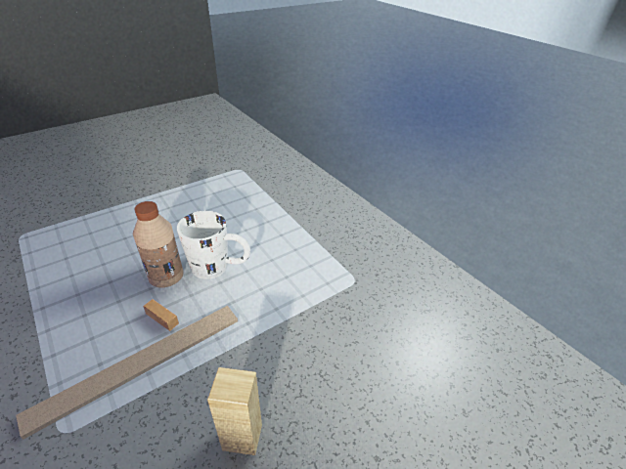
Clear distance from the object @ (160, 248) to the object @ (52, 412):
4 inches
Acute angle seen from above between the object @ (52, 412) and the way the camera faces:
51 deg
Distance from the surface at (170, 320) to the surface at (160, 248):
4 inches
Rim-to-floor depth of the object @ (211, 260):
3 inches
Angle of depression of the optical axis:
40 deg
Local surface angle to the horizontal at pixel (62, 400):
0 deg
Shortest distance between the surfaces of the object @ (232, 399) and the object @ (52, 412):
5 inches
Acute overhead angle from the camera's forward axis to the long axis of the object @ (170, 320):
57 deg
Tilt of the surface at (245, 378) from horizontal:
0 deg
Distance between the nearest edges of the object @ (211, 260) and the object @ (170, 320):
3 inches
